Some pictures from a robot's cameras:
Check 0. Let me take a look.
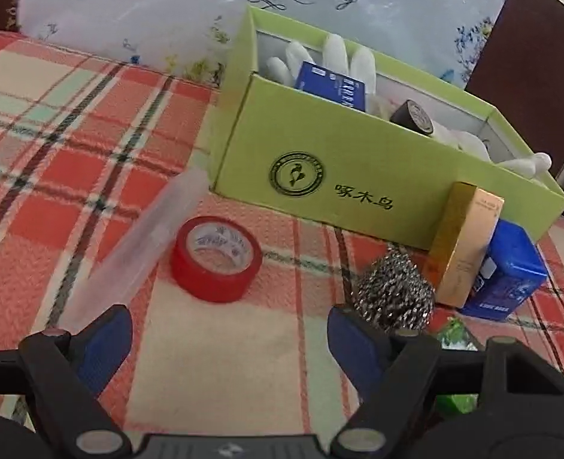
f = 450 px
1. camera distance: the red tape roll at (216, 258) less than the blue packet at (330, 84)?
Yes.
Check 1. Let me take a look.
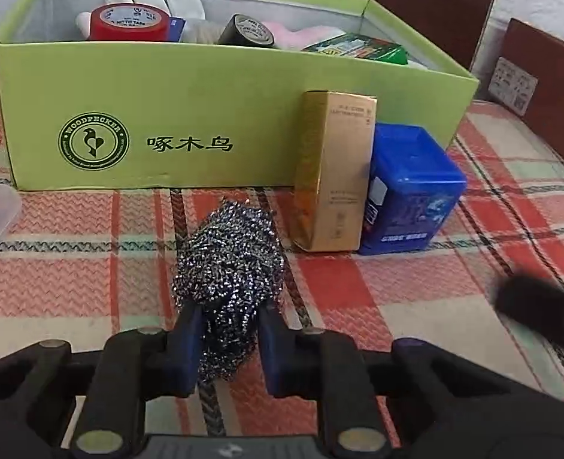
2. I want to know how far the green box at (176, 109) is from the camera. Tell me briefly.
I'd say 0.209 meters.
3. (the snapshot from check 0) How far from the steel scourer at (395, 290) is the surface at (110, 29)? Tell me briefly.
It comes to 0.364 meters.
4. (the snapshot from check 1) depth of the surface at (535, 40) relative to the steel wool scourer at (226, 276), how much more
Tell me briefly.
Around 0.278 meters deeper.
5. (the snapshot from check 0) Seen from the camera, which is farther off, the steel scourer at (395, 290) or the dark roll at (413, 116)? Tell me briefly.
The more distant is the dark roll.
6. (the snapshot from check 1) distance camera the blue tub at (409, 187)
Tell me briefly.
0.217 meters, roughly.
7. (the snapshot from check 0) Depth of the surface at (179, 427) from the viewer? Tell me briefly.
The depth is 0.168 meters.
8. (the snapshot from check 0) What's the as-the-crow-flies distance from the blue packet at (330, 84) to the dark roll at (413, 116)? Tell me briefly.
Around 0.069 meters, point to point.
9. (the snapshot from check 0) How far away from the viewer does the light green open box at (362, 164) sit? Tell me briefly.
0.278 meters from the camera.
